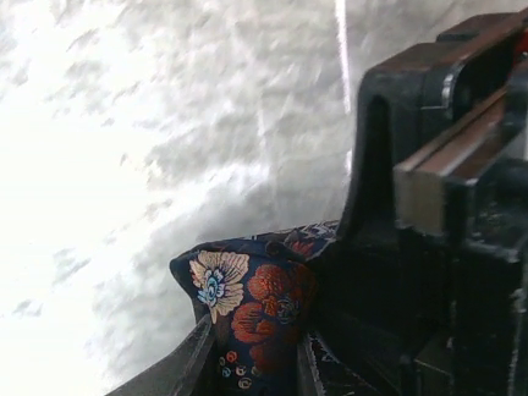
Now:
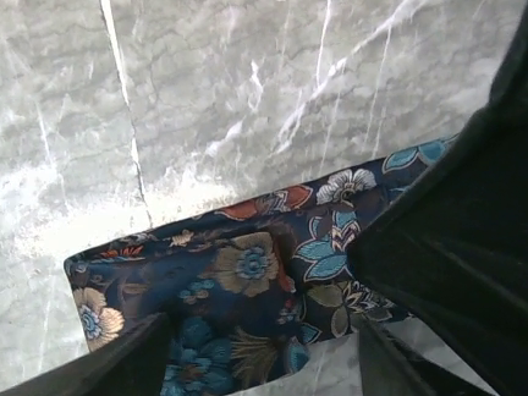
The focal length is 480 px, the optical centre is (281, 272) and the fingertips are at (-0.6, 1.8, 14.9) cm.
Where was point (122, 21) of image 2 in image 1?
[354, 30]
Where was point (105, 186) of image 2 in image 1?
[317, 194]
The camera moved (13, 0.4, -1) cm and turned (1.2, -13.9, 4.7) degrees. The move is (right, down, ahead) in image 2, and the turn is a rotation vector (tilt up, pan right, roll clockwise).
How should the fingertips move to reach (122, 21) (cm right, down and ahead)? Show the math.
In image 1: (354, 30)
Lens distortion: small
Corrected for the turn = (354, 30) rotated by (-1.2, 13.9, -4.7) degrees = (457, 17)
Shift in x = 457 - 122 = 335 px
Pixels from centre = 457 - 281 = 176 px
Depth = (focal length * move right - pixels from centre * move ahead) / shift = (480 * 13 - 176 * (-1)) / 335 = (6240 - (-176)) / 335 = 6416 / 335 = 19.2 cm
Right of the camera = (x - centre x) * depth / focal length = (122 - 281) * 19.2 / 480 = -6.4 cm
Down from the camera = (y - centre y) * depth / focal length = (21 - 272) * 19.2 / 480 = -10.0 cm
Offset = (right, down, depth) - fingertips = (-6.4, -10.0, 19.2) - (-0.6, 1.8, 14.9) = (-5.8, -11.8, 4.3) cm
Is that point where the fingertips would close? no
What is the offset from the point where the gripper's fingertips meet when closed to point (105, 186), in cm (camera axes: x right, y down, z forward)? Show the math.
In image 1: (317, 194)
Lens distortion: small
Corrected for the turn = (317, 194) rotated by (-1.2, 13.9, -4.7) degrees = (432, 193)
Shift in x = 432 - 105 = 327 px
Pixels from centre = 432 - 281 = 151 px
Depth = (focal length * move right - pixels from centre * move ahead) / shift = (480 * 13 - 151 * (-1)) / 327 = (6240 - (-151)) / 327 = 6391 / 327 = 19.5 cm
Right of the camera = (x - centre x) * depth / focal length = (105 - 281) * 19.5 / 480 = -7.2 cm
Down from the camera = (y - centre y) * depth / focal length = (186 - 272) * 19.5 / 480 = -3.5 cm
Offset = (right, down, depth) - fingertips = (-7.2, -3.5, 19.5) - (-0.6, 1.8, 14.9) = (-6.6, -5.3, 4.6) cm
Is that point where the fingertips would close? no
